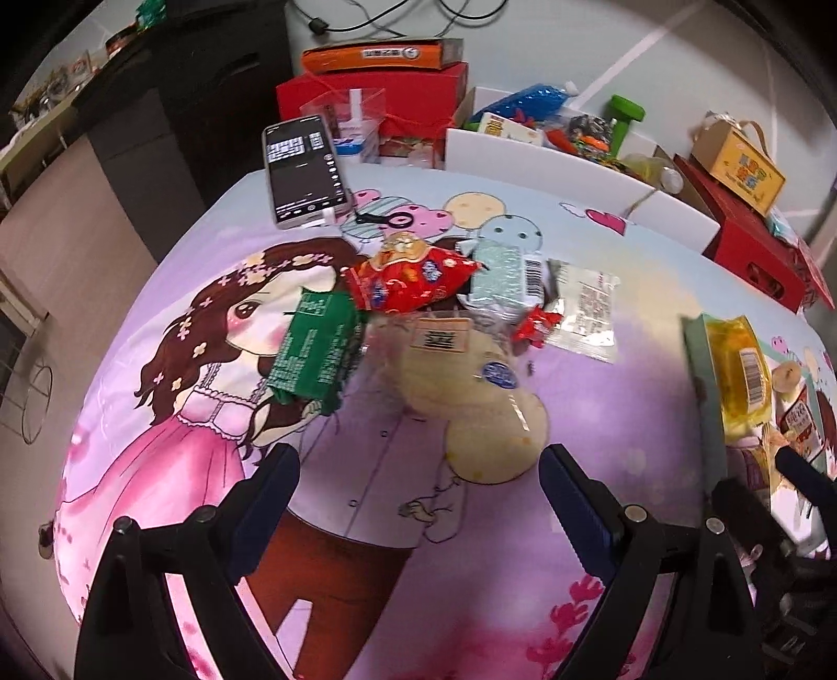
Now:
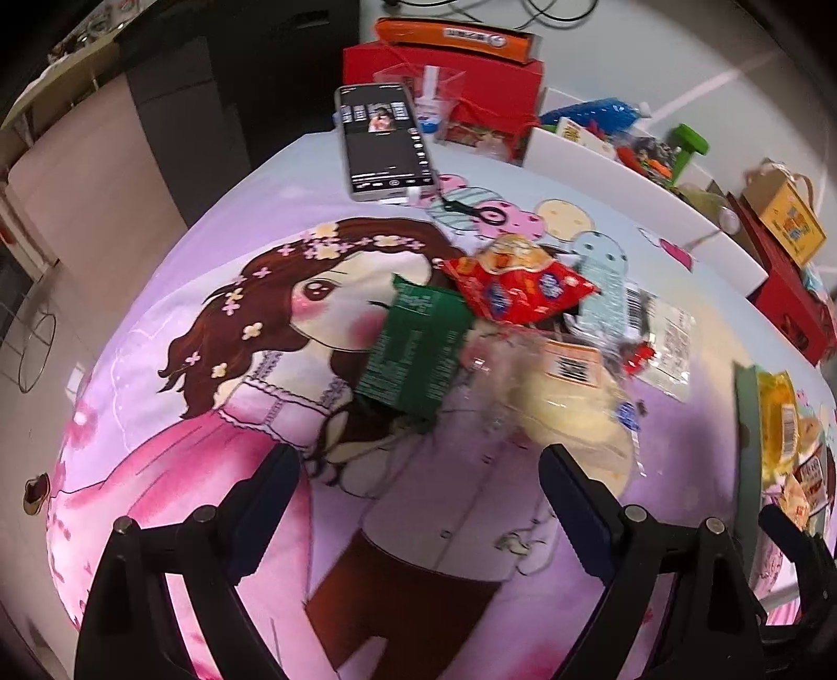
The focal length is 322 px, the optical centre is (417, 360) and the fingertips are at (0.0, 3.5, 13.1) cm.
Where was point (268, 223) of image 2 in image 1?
[212, 260]
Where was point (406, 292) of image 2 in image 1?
[306, 299]
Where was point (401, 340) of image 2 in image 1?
[301, 339]
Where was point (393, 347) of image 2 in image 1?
[295, 345]
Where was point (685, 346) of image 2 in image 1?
[605, 306]
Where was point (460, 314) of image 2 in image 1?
[347, 309]
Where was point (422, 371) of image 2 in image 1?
[315, 361]
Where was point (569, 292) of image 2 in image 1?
[450, 273]
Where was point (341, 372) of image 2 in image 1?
[265, 373]
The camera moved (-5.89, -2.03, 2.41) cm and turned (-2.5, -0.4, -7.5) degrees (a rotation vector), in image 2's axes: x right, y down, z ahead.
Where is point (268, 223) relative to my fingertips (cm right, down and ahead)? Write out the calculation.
In image 1: (212, 260)
Lens distortion: too large to triangulate
Depth by eye ≈ 22.0 cm
Right of the camera ≈ -11.8 cm
Down from the camera ≈ -10.9 cm
From the fingertips = (right, down, depth) - fingertips = (-11.8, -10.9, 22.0) - (0.0, 3.5, 13.1) = (-11.8, -14.4, 8.9) cm
Between the fingers? no
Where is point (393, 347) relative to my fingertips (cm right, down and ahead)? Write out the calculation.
In image 1: (295, 345)
Lens distortion: too large to triangulate
Depth by eye ≈ 16.1 cm
Right of the camera = (x - centre x) · depth / focal length = (393 - 417) · 16.1 / 322 = -1.2 cm
Down from the camera = (y - centre y) · depth / focal length = (347 - 360) · 16.1 / 322 = -0.7 cm
From the fingertips = (right, down, depth) - fingertips = (-1.2, -0.7, 16.1) - (0.0, 3.5, 13.1) = (-1.2, -4.2, 3.0) cm
Between the fingers? no
